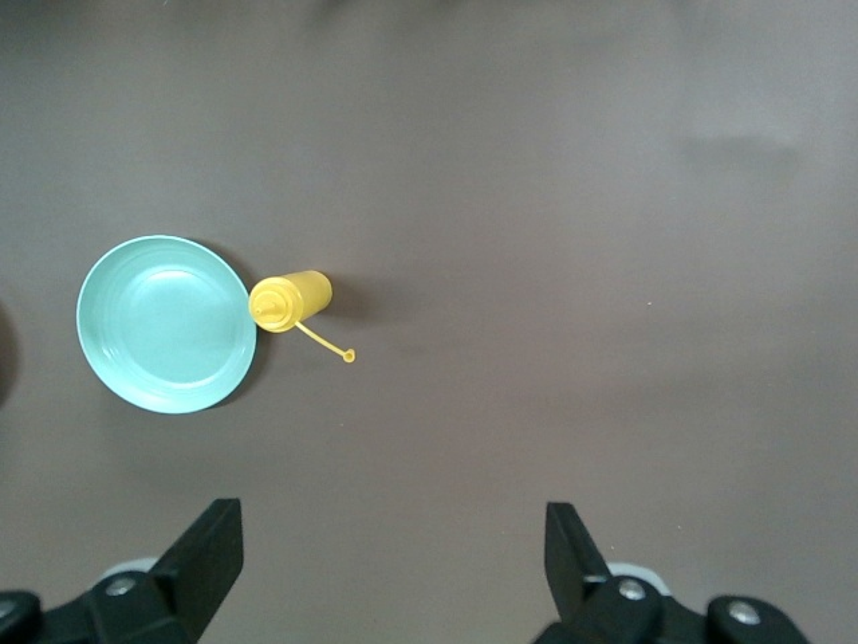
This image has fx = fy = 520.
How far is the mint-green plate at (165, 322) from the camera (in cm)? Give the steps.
Actual size ≈ 19.7 cm
Edges: (166, 236), (166, 412)
Size in pixels = 412 - 236 = 176 px
Distance = focal length * actual size / size in pixels = 520 * 19.7 / 176 = 58.2 cm
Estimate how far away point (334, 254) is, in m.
0.58
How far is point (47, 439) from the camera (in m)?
0.62
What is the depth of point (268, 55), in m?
0.54
